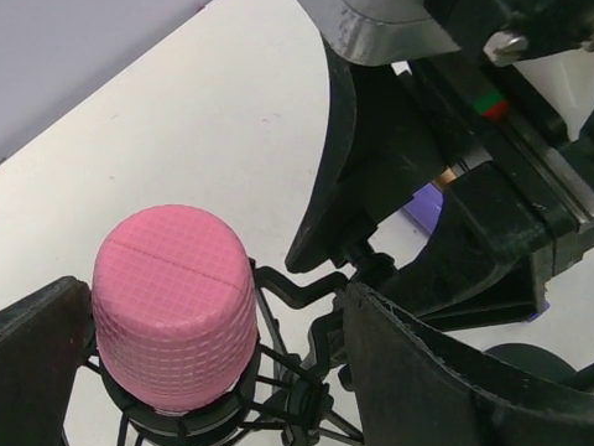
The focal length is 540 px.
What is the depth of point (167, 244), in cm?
12.5
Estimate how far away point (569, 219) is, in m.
0.111
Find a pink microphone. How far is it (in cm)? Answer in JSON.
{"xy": [173, 299], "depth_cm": 11.9}
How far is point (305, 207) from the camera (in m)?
0.526
